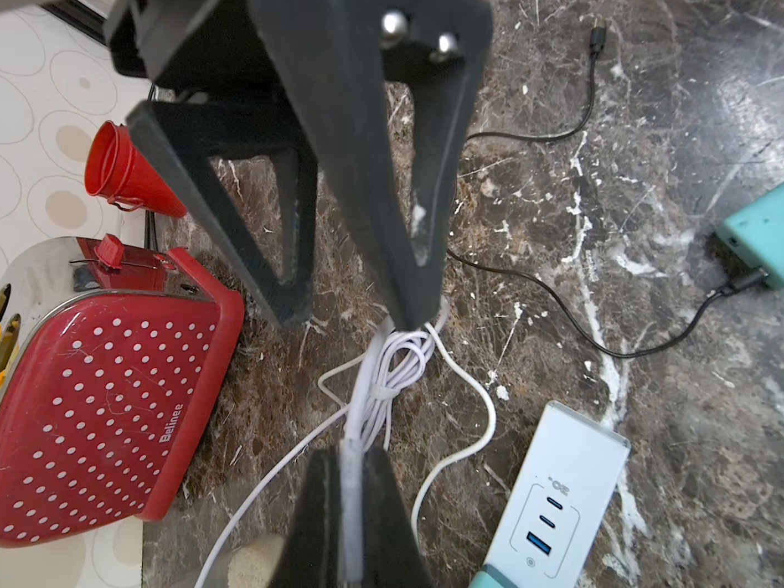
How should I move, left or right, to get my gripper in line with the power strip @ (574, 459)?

right

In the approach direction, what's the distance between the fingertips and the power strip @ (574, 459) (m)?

0.077

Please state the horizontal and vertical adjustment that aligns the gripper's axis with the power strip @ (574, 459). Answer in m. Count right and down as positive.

0.129, 0.104

